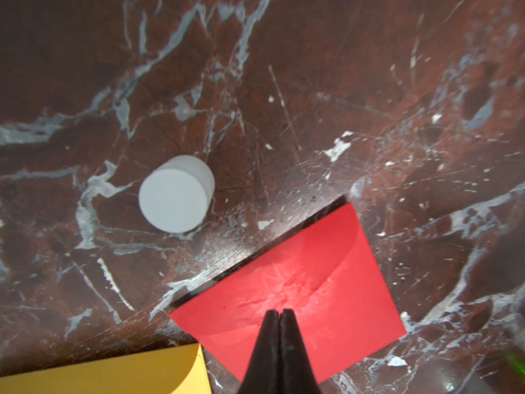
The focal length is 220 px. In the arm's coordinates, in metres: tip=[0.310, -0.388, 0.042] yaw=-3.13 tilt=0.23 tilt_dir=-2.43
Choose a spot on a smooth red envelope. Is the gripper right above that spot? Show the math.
Smooth red envelope: pixel (317, 275)
Spot straight below the gripper: (271, 279)
Gap right in the image ≈ 0.026 m
Gap up in the image ≈ 0.001 m
Image right, in the arm's axes = (cos(yaw), sin(yaw)) = (cos(-3.13), sin(-3.13)) = (-1.000, -0.012)
Image up, in the arm's axes = (-sin(yaw), cos(yaw)) = (0.012, -1.000)
Move = gap right · image right + gap up · image up = 0.026 · (-1.000, -0.012) + 0.001 · (0.012, -1.000) = (-0.026, -0.001) m
New position = tip + move = (0.310, -0.388) + (-0.026, -0.001) = (0.284, -0.389) m
Length of the move = √((-0.026)² + (-0.001)²) = 0.026 m
Lined up (within 0.02 m)? 0.026 ≥ 0.02, so no
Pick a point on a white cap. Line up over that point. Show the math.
White cap: pixel (177, 189)
Spot straight below the gripper: (271, 279)
Gap right in the image ≈ -0.035 m
Gap up in the image ≈ 0.055 m
Image right, in the arm's axes = (cos(yaw), sin(yaw)) = (cos(-3.13), sin(-3.13)) = (-1.000, -0.012)
Image up, in the arm's axes = (-sin(yaw), cos(yaw)) = (0.012, -1.000)
Move = gap right · image right + gap up · image up = -0.035 · (-1.000, -0.012) + 0.055 · (0.012, -1.000) = (0.036, -0.055) m
New position = tip + move = (0.310, -0.388) + (0.036, -0.055) = (0.346, -0.443) m
Length of the move = √(0.036² + (-0.055)²) = 0.066 m
Lined up before moving (within 0.02 m)? 0.066 ≥ 0.02, so no
